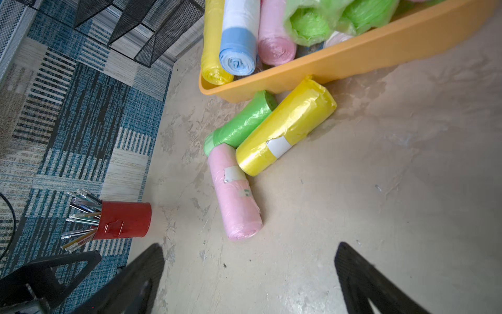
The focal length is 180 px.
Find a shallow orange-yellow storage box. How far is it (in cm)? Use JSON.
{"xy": [429, 29], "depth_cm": 12.8}
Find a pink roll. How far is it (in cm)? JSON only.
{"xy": [243, 224], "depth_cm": 21.9}
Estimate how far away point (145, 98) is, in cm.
66.5
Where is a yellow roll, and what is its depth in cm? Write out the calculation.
Location: (309, 105)
Opposite edges: (243, 170), (325, 88)
Size in pixels = √((325 - 243)² + (170 - 88)²) = 116 px
Actual size ≈ 13.6 cm
Depth = focal length × actual size / size in pixels = 180 × 13.6 / 116 = 21.1 cm
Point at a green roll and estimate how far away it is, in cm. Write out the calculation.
Location: (234, 132)
Opposite edges: (206, 155), (273, 96)
Size in pixels = √((273 - 206)² + (155 - 96)²) = 89 px
Actual size ≈ 15.0 cm
Depth = focal length × actual size / size in pixels = 180 × 15.0 / 89 = 30.3 cm
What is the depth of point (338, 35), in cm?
18.9
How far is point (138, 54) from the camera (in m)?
0.513
